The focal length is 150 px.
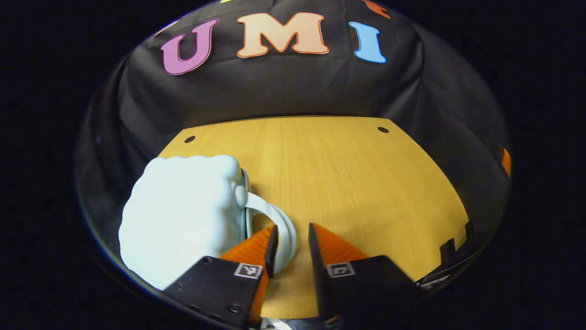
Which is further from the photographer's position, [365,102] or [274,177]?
[365,102]

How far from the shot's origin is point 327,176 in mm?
365

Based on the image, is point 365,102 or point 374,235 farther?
point 365,102

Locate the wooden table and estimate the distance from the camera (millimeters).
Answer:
(343, 174), 367 millimeters

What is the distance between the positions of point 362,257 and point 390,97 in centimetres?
72.3

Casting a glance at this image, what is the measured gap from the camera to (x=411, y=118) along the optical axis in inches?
19.13

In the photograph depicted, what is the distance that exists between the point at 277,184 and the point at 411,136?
0.700 meters

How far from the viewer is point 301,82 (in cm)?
48.9

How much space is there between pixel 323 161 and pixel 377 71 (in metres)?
0.517

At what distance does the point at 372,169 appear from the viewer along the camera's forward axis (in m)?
0.375

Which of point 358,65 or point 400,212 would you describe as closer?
point 400,212

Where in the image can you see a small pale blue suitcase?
(183, 215)

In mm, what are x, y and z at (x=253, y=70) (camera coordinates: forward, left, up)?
(424, 150, 419)

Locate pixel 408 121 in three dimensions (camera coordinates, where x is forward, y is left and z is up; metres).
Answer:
(0.505, -0.553, 0.251)

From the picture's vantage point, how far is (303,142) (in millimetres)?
472

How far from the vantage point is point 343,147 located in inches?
17.66

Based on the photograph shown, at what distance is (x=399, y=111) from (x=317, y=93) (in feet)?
1.306

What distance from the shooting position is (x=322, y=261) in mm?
76

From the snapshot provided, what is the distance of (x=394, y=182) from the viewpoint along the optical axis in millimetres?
338
